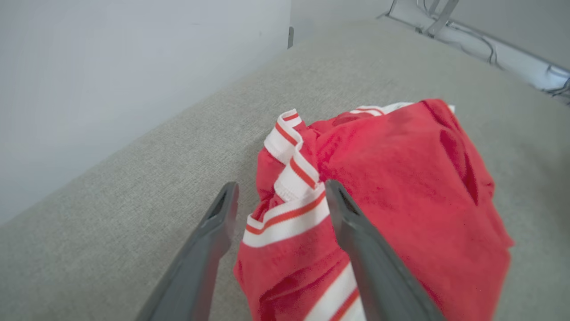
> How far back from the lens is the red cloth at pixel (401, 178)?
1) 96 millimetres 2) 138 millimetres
2) 138 millimetres
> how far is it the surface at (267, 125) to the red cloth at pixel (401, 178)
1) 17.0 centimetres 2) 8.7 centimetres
1) 17.0 centimetres
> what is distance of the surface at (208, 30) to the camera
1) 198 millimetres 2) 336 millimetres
2) 336 millimetres
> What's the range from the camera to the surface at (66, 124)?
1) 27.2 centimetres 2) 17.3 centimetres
1) 27.2 centimetres
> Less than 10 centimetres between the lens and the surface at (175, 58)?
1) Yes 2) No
2) No
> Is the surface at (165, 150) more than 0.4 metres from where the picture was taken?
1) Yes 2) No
2) No
